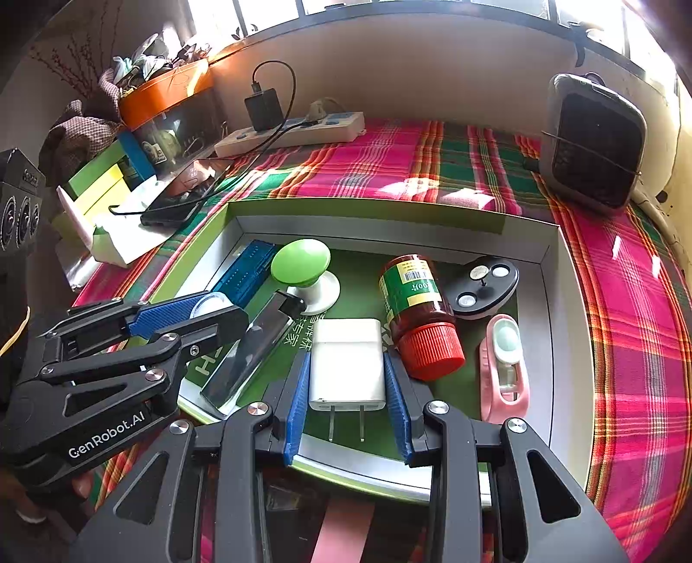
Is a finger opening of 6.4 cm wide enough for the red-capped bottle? yep
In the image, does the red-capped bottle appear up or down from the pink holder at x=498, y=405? up
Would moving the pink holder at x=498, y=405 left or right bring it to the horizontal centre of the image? left
